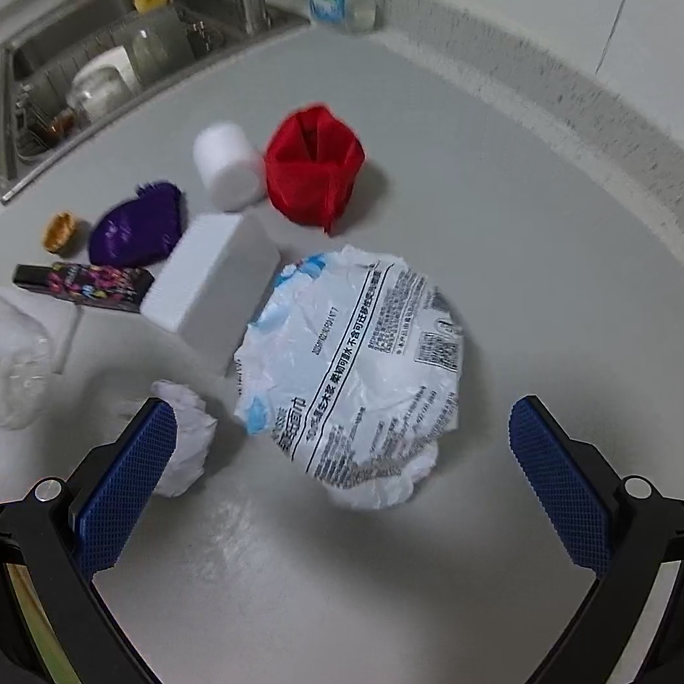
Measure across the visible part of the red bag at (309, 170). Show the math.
Actual size: about 6.5 cm
Endpoints: (283, 213), (340, 121)
Size in pixels = sqrt((340 - 283)^2 + (213 - 121)^2) = 108 px
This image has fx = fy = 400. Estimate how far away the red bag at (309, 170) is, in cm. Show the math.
Depth = focal length * actual size / size in pixels = 400 * 6.5 / 108 = 24.1 cm
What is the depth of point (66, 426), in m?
0.192
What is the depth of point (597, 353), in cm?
20.5
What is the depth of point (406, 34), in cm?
36.3
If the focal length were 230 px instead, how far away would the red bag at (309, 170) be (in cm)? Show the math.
Depth = focal length * actual size / size in pixels = 230 * 6.5 / 108 = 13.8 cm
